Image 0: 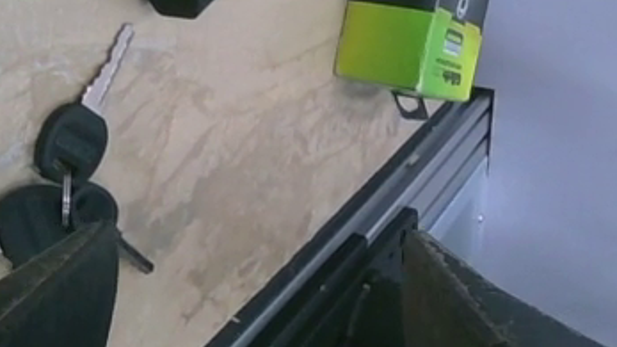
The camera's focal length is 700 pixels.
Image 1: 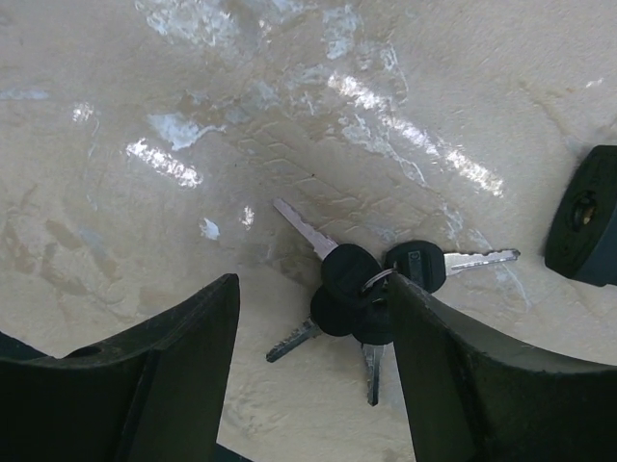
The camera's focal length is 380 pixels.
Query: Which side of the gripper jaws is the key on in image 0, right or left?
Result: Left.
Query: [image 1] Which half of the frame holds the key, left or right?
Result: Right.
